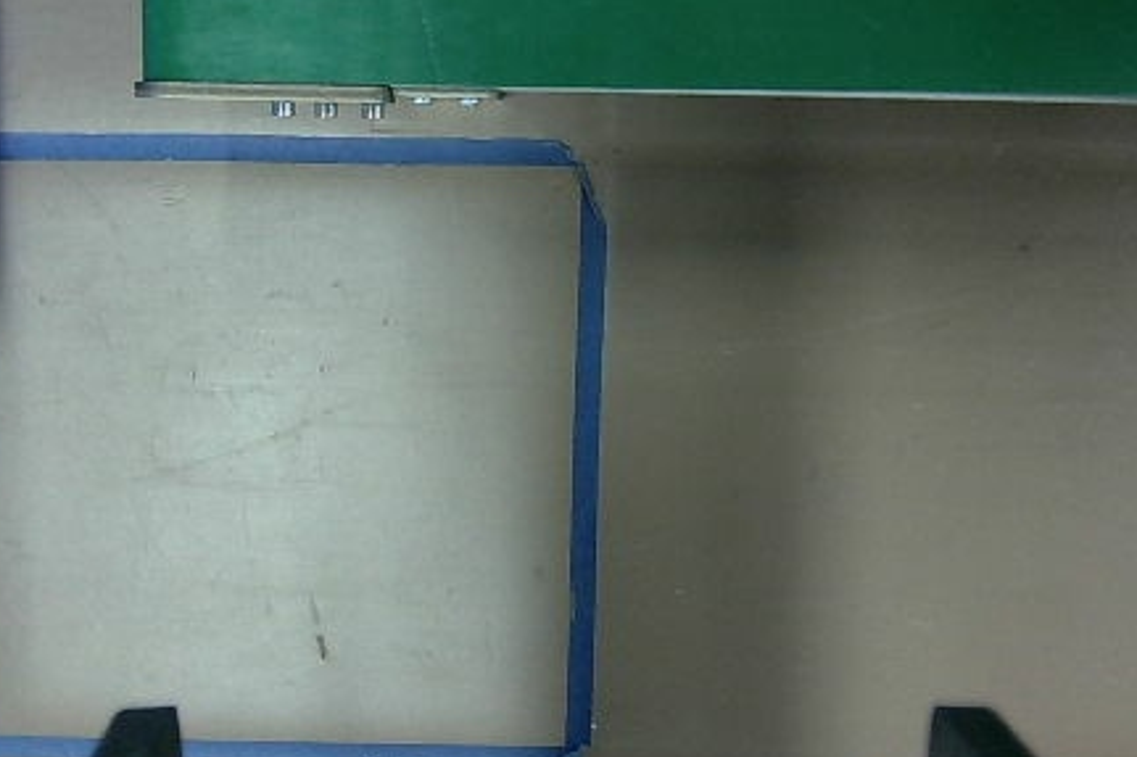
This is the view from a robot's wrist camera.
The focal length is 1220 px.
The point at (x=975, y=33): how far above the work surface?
Its height is 0.069 metres.
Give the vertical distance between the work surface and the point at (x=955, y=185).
It's 0.000 metres up.
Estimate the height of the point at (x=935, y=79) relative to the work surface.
Its height is 0.069 metres.
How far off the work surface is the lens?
The camera is at 0.456 metres.
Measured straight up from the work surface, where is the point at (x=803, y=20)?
It's 0.069 metres up.
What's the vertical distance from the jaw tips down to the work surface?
The tips are 0.305 metres up.
